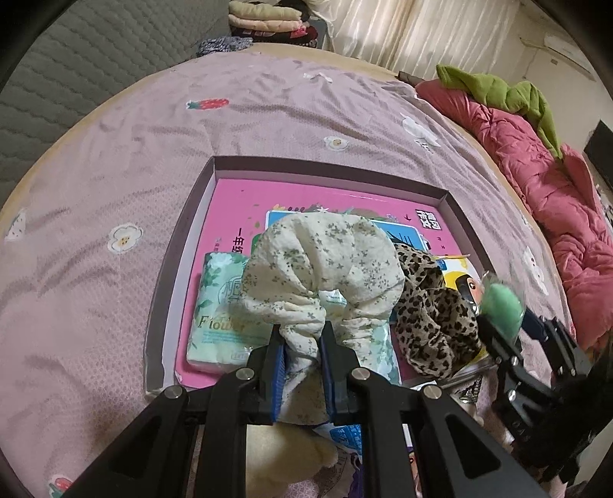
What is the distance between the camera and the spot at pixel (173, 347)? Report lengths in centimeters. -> 13.1
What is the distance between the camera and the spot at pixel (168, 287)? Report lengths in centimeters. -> 14.0
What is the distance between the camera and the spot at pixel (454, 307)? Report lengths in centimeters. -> 14.5
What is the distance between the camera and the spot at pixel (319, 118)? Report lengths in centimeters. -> 33.3
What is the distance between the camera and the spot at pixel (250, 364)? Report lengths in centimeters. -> 8.5
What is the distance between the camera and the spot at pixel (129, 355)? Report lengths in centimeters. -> 12.5
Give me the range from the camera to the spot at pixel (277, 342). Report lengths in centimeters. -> 9.5
